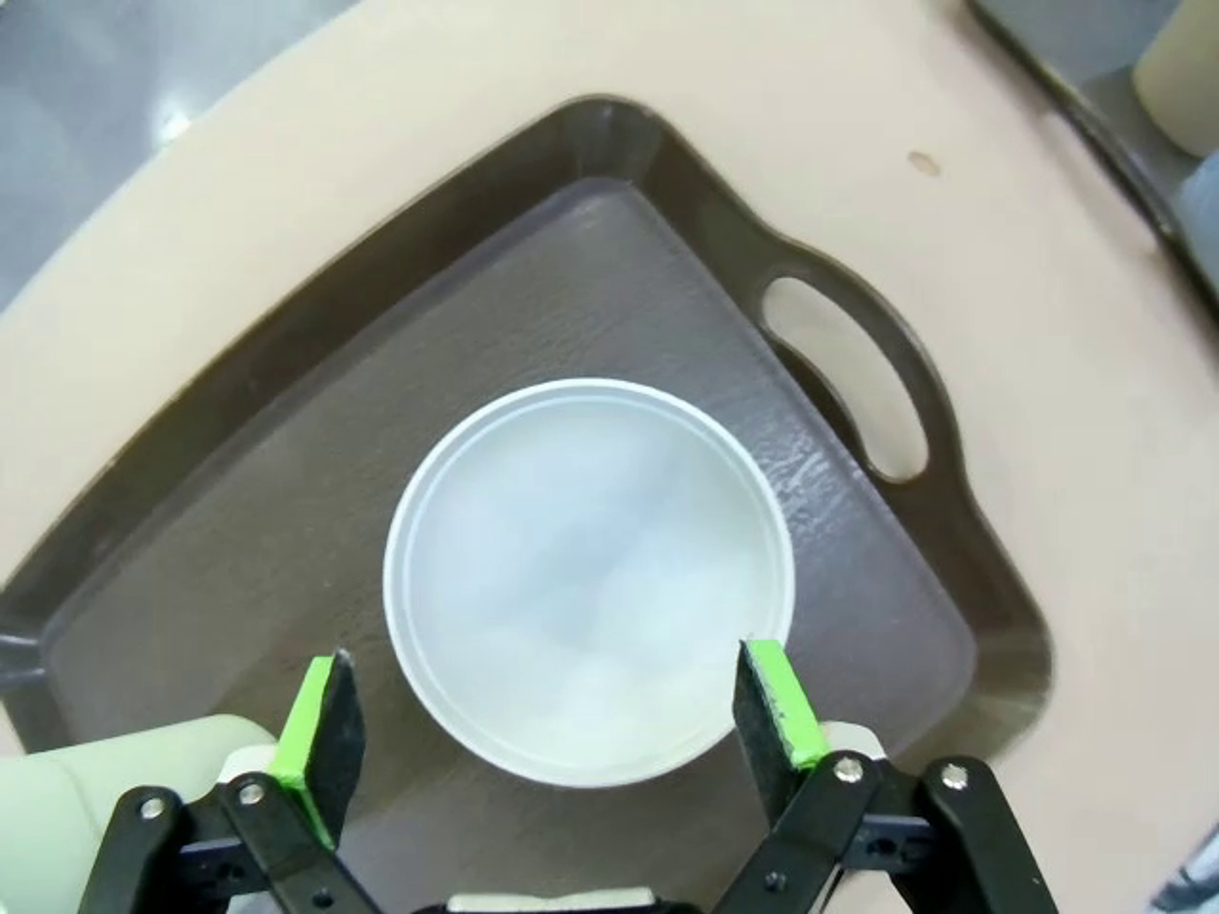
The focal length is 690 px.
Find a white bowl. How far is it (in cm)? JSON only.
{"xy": [591, 547], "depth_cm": 23.2}
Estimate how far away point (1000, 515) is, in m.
0.236
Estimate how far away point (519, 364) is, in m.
0.250
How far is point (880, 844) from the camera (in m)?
0.090
